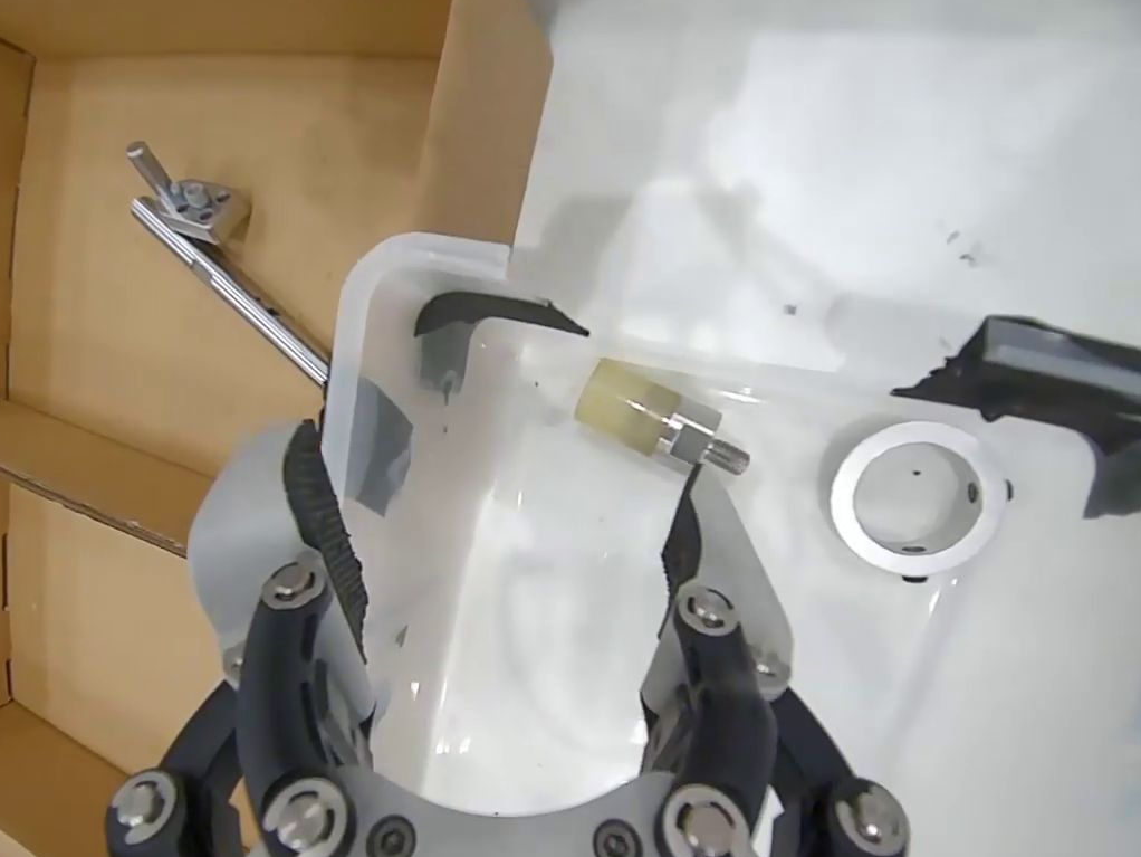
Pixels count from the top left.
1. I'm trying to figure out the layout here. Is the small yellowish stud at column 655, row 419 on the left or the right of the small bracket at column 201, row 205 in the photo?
right
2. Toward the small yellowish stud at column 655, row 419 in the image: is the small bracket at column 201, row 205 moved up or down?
down
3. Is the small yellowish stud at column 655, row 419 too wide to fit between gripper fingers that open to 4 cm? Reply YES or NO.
NO
